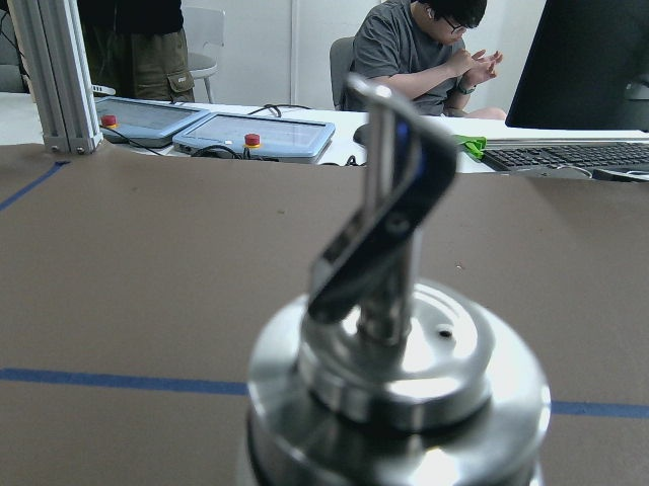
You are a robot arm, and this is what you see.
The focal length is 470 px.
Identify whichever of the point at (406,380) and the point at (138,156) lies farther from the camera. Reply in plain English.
When the point at (406,380) and the point at (138,156) are compared by camera distance, the farther is the point at (138,156).
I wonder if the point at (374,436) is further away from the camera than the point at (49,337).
no
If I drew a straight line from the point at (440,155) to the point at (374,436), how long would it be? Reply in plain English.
The point at (374,436) lies at a distance from the point at (440,155) of about 8.4 cm.
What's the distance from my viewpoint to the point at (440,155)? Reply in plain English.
In this image, the depth of the point at (440,155) is roughly 12.2 cm.
